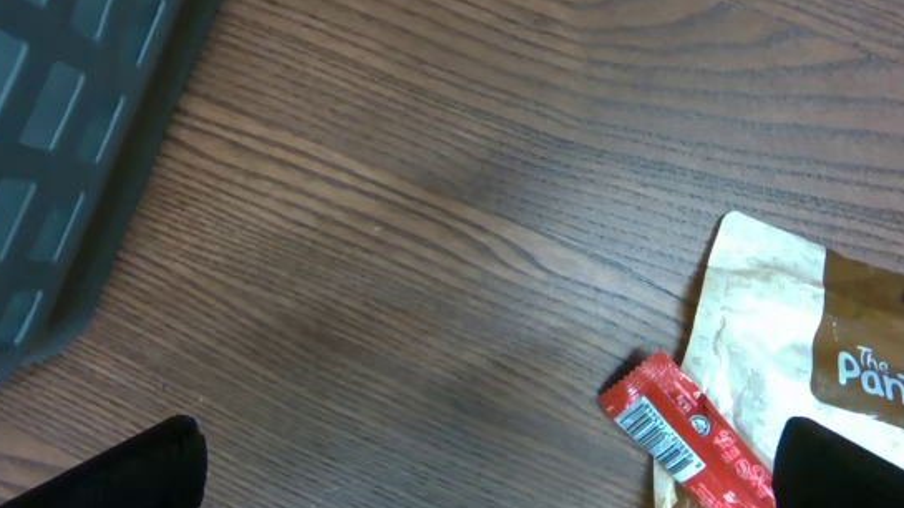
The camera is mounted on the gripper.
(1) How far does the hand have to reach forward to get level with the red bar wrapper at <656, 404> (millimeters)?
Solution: 90 mm
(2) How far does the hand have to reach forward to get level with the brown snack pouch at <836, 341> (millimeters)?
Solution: 99 mm
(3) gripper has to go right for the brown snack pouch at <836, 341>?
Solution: yes
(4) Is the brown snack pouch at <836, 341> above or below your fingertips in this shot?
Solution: above
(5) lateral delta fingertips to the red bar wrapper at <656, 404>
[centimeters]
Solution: right by 6.7 cm
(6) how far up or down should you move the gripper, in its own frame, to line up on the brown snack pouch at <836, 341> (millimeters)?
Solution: down by 47 mm
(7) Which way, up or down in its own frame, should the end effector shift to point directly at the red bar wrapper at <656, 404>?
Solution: down
